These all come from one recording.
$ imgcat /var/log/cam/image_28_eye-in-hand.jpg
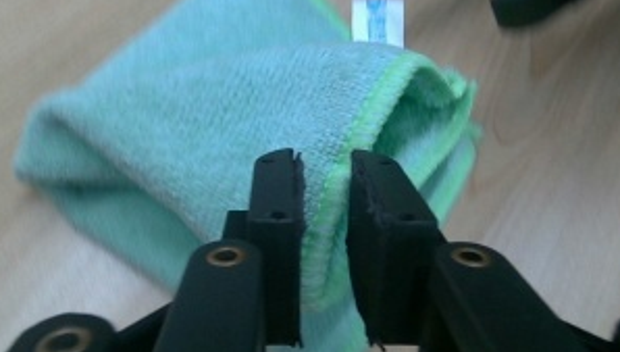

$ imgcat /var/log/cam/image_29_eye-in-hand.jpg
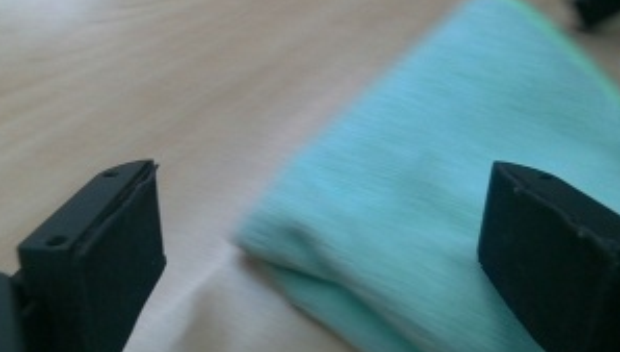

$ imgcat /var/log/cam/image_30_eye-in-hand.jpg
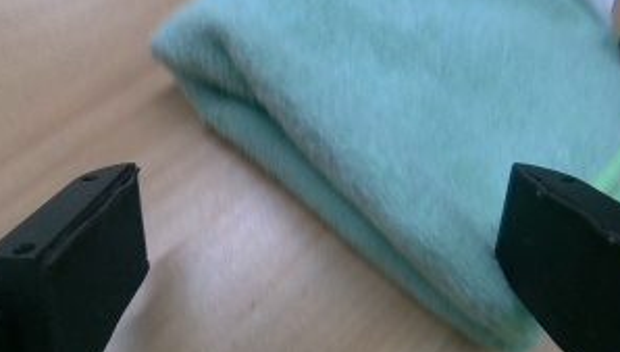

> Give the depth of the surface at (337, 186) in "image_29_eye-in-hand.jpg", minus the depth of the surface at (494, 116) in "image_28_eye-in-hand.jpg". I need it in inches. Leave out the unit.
-2.8
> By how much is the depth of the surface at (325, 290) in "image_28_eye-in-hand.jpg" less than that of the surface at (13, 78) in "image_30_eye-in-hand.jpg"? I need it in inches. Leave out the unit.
0.9
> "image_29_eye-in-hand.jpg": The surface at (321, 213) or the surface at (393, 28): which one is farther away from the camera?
surface at (393, 28)
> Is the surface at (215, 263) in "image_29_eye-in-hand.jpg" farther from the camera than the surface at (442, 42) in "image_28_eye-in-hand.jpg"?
no
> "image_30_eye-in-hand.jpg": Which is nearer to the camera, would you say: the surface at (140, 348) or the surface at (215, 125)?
surface at (140, 348)
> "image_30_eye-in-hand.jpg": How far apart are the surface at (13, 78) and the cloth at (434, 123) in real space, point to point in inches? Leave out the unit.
4.9
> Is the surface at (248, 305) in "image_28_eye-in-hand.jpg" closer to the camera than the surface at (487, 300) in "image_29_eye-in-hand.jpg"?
yes
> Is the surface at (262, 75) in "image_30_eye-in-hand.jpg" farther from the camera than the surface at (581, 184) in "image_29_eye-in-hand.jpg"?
no
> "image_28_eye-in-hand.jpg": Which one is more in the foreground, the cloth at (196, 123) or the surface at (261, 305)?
surface at (261, 305)
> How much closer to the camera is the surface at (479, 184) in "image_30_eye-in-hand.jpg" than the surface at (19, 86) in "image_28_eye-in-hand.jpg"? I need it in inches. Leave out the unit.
1.9
